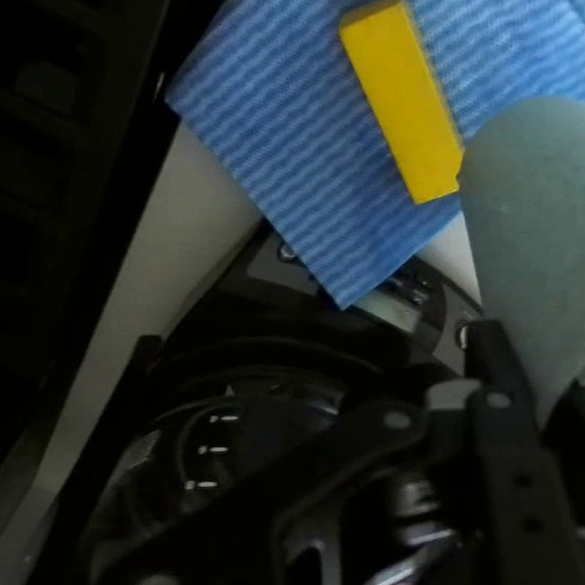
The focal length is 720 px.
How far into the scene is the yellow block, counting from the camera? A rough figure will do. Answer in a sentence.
It's about 28 centimeters away.
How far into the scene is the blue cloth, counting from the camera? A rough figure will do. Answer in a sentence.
It's about 32 centimeters away.
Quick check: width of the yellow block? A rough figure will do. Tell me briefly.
Close to 3 centimeters.
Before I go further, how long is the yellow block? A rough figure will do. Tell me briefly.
About 8 centimeters.
